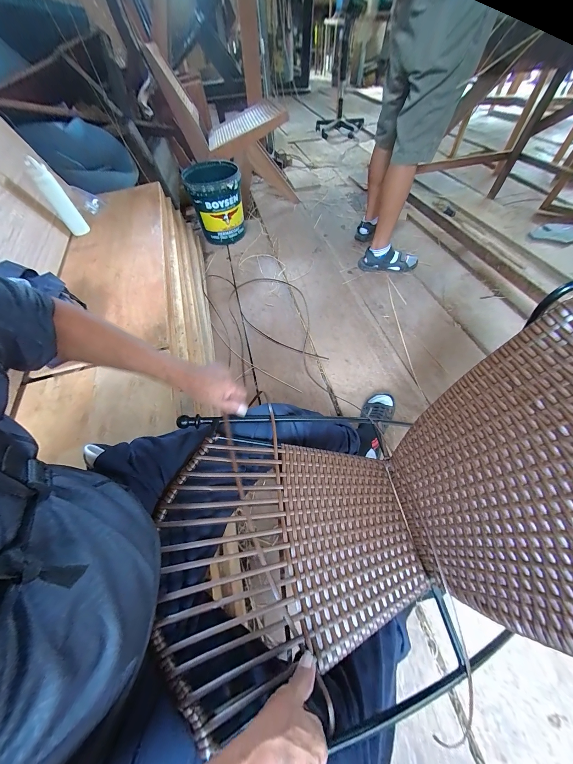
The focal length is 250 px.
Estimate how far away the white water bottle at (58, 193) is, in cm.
94.1
